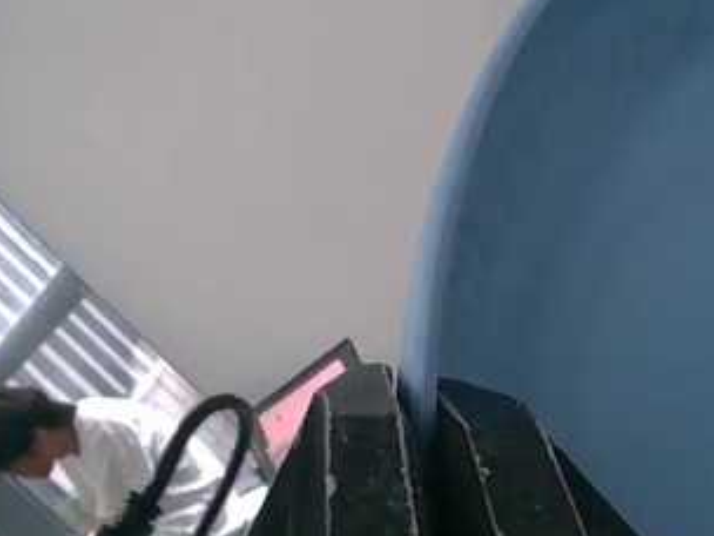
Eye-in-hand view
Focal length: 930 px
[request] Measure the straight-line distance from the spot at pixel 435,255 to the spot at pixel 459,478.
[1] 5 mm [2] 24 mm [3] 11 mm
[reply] 2
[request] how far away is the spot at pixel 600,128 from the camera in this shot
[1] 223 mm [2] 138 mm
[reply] 2
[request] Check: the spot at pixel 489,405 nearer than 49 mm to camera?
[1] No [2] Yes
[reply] 1
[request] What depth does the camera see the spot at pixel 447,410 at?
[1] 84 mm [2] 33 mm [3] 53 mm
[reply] 1
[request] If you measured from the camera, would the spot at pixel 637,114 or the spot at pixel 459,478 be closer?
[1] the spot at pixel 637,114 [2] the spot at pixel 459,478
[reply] 2
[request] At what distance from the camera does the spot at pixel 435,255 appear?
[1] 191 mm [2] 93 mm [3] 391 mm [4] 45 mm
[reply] 2
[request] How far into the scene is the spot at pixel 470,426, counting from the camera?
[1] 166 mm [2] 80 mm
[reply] 2
